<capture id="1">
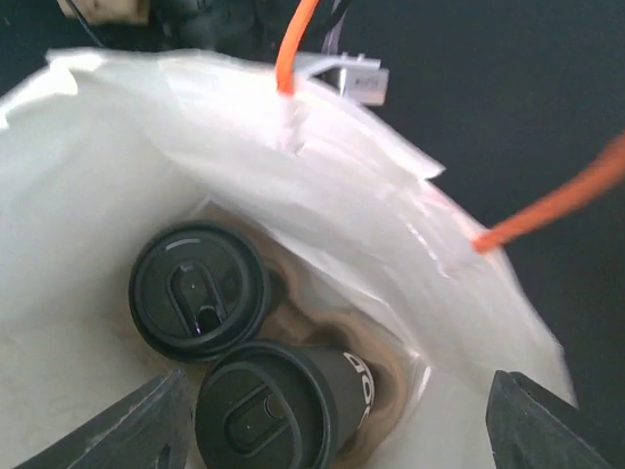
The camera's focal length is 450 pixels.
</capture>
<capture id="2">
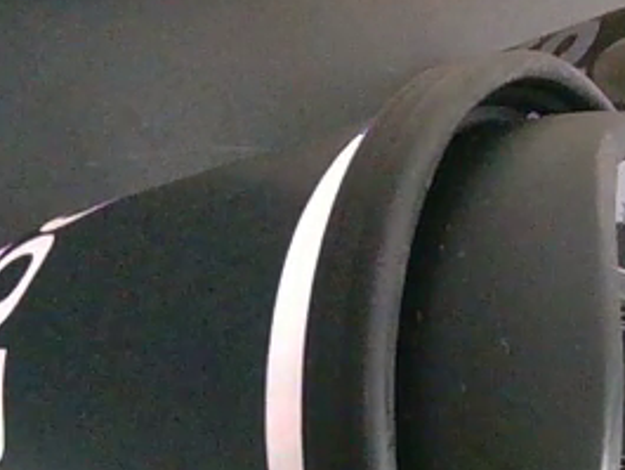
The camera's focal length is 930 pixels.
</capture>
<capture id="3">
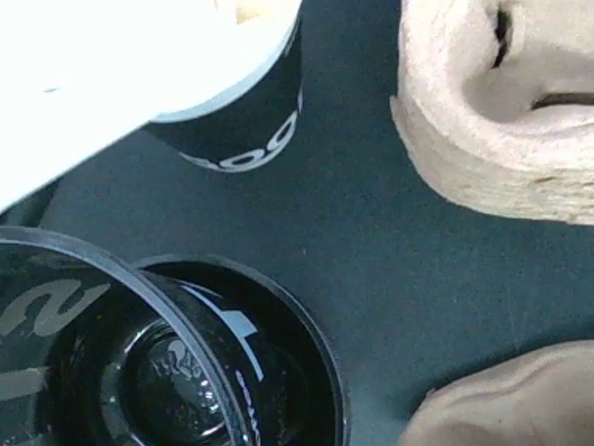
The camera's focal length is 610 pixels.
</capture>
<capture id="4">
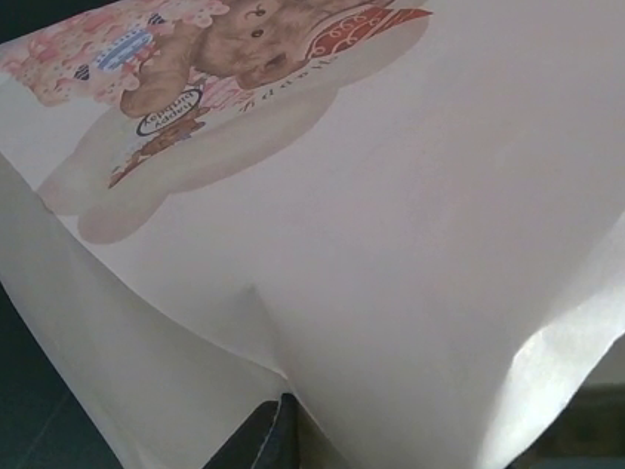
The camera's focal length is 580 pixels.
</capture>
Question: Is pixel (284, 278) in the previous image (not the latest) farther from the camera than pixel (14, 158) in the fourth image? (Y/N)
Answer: Y

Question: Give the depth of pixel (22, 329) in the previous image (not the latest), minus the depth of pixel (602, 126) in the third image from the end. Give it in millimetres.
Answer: 45

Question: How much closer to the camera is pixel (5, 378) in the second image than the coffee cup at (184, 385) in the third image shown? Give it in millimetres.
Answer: 50

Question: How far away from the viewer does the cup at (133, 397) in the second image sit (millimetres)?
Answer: 110

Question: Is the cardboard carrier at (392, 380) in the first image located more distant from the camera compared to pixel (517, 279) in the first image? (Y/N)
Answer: N

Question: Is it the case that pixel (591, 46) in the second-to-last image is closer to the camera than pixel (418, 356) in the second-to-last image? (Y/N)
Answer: Y

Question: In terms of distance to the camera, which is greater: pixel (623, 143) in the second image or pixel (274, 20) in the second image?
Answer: pixel (274, 20) in the second image

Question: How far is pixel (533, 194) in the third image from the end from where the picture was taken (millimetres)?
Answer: 95

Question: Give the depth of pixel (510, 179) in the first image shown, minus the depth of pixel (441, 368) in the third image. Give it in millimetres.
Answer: 174

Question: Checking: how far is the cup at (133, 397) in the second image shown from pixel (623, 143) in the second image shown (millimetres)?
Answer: 64

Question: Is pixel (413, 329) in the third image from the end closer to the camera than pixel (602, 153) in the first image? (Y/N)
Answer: Y

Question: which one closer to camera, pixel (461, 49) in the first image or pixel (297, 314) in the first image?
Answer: pixel (297, 314) in the first image

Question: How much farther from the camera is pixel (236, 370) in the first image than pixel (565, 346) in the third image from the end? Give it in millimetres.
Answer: 159

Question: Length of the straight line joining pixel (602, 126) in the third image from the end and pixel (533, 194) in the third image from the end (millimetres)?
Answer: 13

